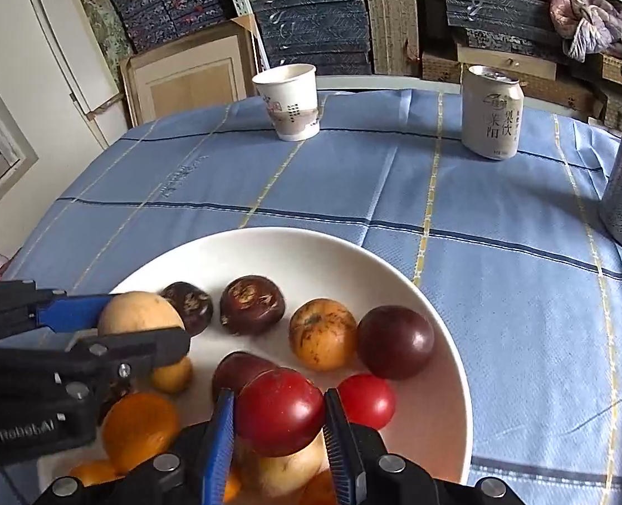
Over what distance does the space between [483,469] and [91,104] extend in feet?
5.360

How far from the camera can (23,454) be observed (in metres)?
0.056

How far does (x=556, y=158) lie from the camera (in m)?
0.315

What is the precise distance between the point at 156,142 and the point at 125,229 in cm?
22.8

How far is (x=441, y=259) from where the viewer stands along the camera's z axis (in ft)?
0.785

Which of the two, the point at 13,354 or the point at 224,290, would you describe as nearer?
the point at 13,354

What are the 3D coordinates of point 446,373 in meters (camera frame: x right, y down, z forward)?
(0.067, 0.056, 0.149)

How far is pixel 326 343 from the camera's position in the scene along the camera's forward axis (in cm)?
16.6

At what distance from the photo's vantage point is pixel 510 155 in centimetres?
31.1

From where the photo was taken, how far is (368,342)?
0.158 m

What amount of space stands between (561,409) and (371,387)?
125mm

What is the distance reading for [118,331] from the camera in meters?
0.136

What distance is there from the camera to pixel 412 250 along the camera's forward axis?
250mm

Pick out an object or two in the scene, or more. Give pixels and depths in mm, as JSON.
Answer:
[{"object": "white plate", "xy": [334, 256], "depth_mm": 214}, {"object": "tan fruit", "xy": [137, 312], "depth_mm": 138}, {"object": "paper cup", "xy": [293, 103], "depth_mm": 362}, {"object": "drink can", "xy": [491, 111], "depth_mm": 281}, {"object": "red fruit", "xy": [282, 412], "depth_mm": 98}]

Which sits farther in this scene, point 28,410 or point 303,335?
point 303,335

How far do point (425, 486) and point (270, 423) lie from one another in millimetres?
54

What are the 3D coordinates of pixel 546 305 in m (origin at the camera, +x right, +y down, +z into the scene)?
(0.166, 0.029, 0.197)

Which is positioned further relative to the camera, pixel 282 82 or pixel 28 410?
pixel 282 82
